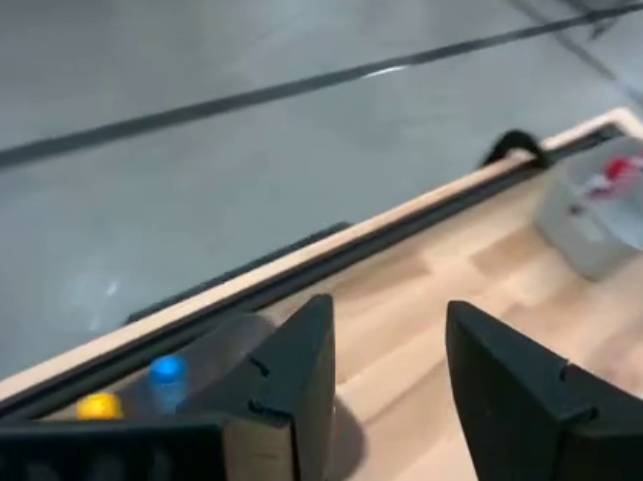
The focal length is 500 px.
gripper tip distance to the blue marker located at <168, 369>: 221 millimeters.
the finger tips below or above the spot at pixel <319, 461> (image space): Above.
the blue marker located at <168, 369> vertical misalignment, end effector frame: Down: 117 millimeters.
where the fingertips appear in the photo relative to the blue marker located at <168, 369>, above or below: Above.
